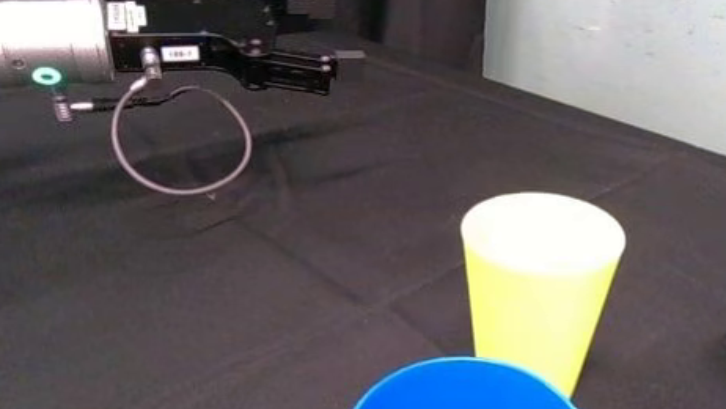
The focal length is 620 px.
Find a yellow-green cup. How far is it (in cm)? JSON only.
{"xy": [542, 252], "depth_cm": 27.4}
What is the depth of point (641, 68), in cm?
82.7
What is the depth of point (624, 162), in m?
0.496
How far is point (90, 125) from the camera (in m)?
0.570
